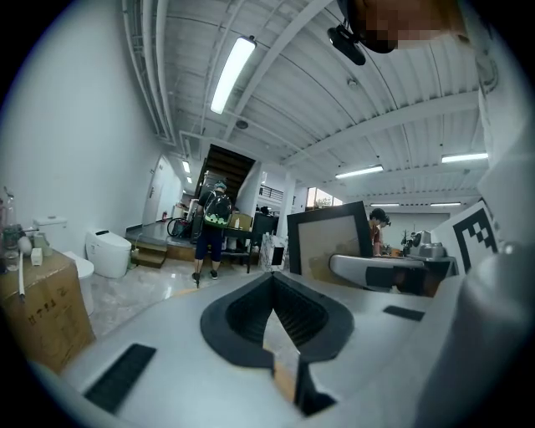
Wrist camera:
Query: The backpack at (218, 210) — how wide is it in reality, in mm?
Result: 330 mm, roughly.
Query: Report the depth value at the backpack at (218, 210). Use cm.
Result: Roughly 155.3 cm.
